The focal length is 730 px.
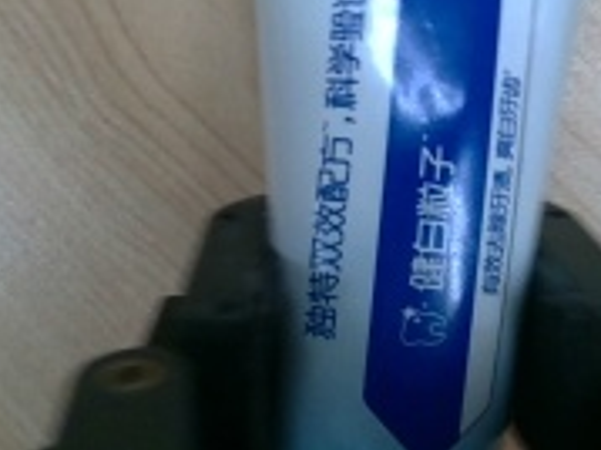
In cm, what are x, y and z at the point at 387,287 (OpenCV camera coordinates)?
(0.9, 0.6, 7.4)

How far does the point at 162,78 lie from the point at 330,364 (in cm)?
5.9

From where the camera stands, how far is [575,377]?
2.77 inches

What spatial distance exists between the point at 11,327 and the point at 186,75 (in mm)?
51

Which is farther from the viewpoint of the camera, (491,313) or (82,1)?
(82,1)

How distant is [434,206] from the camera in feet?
0.24

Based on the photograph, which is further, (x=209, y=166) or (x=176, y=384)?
(x=209, y=166)

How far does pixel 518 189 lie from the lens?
2.93 inches

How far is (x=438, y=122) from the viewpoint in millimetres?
72

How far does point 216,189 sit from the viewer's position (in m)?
0.12

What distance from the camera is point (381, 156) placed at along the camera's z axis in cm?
7.3

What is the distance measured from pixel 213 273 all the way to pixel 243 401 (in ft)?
0.05

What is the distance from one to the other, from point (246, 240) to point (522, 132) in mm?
33

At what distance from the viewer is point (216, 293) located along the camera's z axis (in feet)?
0.24

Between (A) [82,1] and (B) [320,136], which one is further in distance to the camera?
(A) [82,1]

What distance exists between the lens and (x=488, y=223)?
7.3 centimetres

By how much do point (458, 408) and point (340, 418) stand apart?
0.01 metres

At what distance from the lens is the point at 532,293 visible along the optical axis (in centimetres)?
7.7

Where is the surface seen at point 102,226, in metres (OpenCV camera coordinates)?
(-0.032, 0.000, 0.118)

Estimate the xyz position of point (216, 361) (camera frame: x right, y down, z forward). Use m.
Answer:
(-0.008, 0.013, 0.071)

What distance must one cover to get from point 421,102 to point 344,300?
0.84 inches
